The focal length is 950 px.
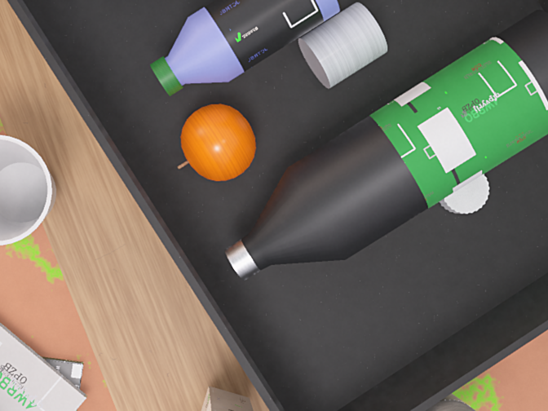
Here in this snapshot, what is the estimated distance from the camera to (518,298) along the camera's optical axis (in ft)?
2.75

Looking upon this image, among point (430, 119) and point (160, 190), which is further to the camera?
point (160, 190)

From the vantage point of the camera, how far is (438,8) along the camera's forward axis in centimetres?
85.1

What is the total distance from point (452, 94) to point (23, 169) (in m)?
0.37

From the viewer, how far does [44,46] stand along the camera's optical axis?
0.71 m

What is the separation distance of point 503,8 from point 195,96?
0.29m

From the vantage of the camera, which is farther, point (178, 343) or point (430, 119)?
point (178, 343)

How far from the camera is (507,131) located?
726mm

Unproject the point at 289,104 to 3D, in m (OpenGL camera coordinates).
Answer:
(0.013, 0.089, -0.839)

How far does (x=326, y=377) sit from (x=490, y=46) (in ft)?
1.04

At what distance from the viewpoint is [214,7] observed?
0.75 metres

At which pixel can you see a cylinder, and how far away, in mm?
[342, 45], 793 mm

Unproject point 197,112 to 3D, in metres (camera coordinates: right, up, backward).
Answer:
(-0.063, 0.077, -0.786)

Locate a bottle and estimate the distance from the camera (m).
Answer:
[422,147], 0.722 m

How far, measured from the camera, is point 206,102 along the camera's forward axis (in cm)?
83.3

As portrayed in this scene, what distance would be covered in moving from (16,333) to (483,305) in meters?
0.41

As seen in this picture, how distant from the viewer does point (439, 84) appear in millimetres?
737

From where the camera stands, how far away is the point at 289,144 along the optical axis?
0.84 m
